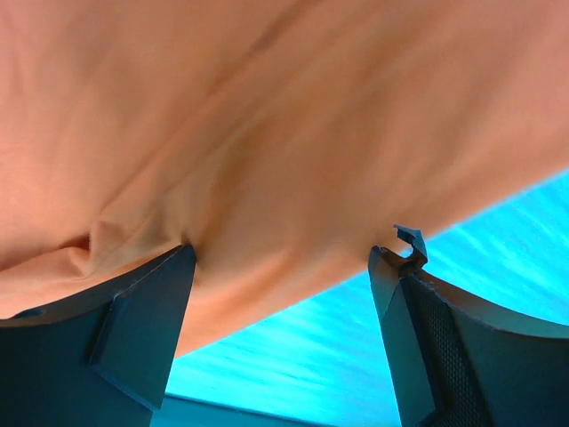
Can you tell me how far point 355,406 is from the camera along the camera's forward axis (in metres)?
0.282

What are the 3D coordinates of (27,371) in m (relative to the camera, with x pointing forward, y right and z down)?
(0.057, -0.043, 0.026)

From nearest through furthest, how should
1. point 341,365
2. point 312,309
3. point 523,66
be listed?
1. point 523,66
2. point 312,309
3. point 341,365

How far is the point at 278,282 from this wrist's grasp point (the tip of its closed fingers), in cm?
1.4

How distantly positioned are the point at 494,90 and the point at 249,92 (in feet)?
0.269

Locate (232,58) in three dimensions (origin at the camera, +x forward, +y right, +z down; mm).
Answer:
(104, -16, -46)

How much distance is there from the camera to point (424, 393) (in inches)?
3.68

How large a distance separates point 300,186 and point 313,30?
53 mm

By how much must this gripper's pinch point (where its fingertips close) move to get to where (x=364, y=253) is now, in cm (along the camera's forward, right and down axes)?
(0.3, 3.7, 0.0)

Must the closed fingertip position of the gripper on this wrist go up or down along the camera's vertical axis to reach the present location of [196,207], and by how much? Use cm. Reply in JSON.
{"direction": "up", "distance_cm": 2.0}

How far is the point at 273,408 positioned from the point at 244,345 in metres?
0.100

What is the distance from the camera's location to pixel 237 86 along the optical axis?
0.359 ft

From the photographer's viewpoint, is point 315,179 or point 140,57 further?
point 315,179

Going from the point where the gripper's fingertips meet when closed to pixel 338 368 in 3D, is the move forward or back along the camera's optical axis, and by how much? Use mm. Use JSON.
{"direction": "forward", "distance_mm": 89}

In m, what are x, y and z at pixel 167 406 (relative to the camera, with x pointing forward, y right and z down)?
(0.257, -0.088, 0.144)

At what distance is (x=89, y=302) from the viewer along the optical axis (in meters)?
0.085

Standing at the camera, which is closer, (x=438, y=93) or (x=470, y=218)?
(x=438, y=93)

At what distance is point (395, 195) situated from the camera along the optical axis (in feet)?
0.448

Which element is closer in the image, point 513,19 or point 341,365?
point 513,19

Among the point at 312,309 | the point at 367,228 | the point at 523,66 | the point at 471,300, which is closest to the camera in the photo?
the point at 471,300

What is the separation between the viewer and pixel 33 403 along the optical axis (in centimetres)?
6.2

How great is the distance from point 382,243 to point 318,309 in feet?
0.203

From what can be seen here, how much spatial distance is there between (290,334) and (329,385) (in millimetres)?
79

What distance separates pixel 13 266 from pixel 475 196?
0.193 meters

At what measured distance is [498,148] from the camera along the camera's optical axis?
0.426 feet

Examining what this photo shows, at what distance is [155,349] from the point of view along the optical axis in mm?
110

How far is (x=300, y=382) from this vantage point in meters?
0.248
